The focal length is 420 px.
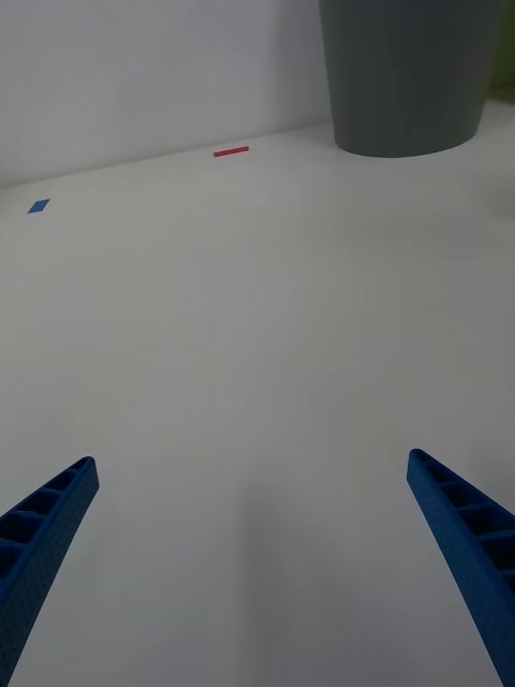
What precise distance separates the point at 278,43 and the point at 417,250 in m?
0.366

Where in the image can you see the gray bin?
[412,70]

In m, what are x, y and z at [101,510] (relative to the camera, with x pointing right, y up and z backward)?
(-0.072, -0.077, -0.196)

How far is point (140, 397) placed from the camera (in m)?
0.245

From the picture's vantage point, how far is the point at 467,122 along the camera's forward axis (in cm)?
42.4

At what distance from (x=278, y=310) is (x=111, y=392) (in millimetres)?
118

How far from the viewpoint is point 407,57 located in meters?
0.374

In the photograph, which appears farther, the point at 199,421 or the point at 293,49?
the point at 293,49

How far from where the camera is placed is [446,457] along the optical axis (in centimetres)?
18.6

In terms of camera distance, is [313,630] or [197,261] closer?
[313,630]

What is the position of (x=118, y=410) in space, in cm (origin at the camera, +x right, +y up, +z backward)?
(-7.8, -3.7, -24.0)

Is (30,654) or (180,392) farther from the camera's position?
(180,392)

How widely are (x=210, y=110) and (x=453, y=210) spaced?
35.8 cm

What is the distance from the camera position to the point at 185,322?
0.951 feet

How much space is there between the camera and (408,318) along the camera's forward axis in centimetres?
25.6

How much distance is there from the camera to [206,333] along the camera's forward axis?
0.277 meters

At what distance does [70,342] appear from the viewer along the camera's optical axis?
0.295 meters

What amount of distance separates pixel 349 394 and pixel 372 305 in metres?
0.076
